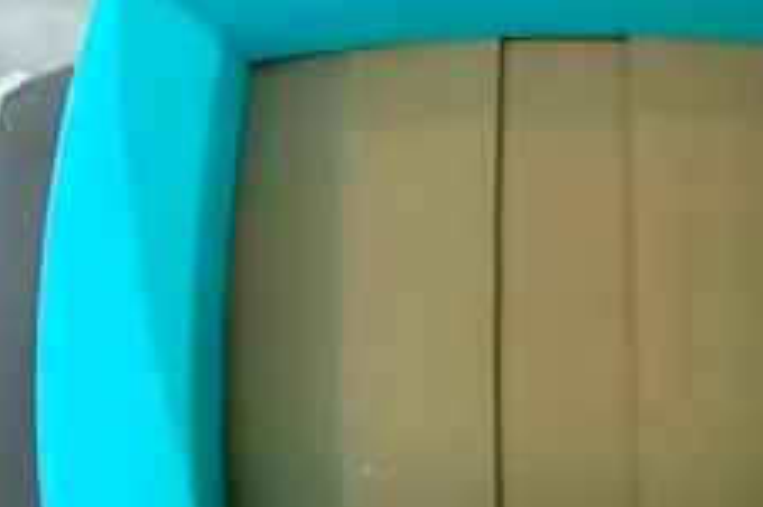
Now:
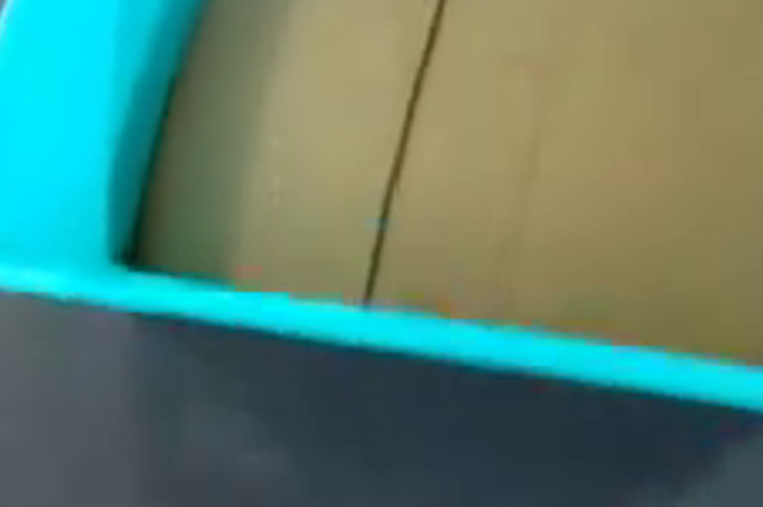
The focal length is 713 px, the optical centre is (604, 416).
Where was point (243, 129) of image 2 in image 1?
[316, 412]
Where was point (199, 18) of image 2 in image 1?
[231, 286]
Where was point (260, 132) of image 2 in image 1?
[336, 415]
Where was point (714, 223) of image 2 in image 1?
out of view
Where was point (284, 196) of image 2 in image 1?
[380, 482]
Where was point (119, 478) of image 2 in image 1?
out of view
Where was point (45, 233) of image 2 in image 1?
out of view
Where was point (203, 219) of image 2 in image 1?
out of view
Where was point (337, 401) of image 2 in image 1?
out of view
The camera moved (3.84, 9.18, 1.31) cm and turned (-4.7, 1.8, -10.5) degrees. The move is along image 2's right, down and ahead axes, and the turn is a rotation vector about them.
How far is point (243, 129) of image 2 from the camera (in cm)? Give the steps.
Same point in image 1: (316, 412)
Lens distortion: too large to triangulate
Depth by eye ≈ 30.9 cm
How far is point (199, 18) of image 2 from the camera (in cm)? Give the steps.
Same point in image 1: (231, 286)
Lens distortion: too large to triangulate
Depth by eye ≈ 30.3 cm
